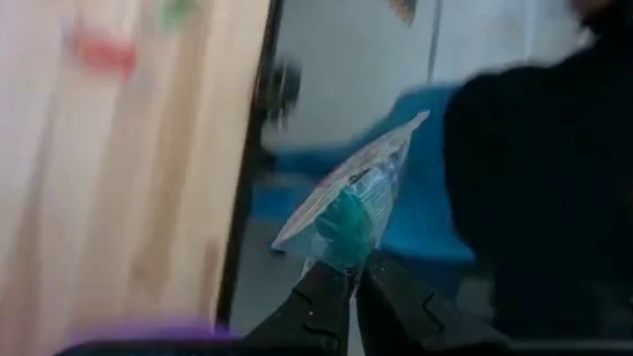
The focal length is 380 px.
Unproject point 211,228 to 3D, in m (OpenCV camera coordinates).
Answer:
(-0.113, 0.055, 0.404)

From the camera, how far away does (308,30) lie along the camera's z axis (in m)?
1.704

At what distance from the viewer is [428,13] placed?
245.7cm

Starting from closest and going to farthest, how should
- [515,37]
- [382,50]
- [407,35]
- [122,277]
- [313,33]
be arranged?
1. [122,277]
2. [313,33]
3. [382,50]
4. [407,35]
5. [515,37]

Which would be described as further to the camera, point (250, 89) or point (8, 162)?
point (250, 89)

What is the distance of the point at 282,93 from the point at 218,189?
125 millimetres

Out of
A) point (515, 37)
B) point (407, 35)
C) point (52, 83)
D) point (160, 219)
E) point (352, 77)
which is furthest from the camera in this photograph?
point (515, 37)

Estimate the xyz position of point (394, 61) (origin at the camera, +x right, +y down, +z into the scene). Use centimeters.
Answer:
(43.9, -65.7, 214.7)

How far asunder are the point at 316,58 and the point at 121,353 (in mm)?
1783

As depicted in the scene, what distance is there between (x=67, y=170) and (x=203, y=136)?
0.130 metres

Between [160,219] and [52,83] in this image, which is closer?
[52,83]

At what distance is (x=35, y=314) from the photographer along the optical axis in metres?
0.293

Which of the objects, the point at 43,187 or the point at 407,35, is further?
the point at 407,35

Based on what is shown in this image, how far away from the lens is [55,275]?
0.304 metres

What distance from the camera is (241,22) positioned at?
1.441ft

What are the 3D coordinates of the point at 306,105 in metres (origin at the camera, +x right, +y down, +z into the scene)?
(-0.046, -0.319, 1.678)

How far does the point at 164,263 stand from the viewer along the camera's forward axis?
0.366 meters

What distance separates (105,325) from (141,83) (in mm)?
223

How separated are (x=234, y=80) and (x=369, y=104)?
1.624 metres

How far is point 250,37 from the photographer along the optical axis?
0.447m

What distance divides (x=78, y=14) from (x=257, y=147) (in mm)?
209

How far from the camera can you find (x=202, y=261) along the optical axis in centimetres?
39.5

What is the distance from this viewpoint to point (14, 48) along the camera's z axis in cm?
29.3
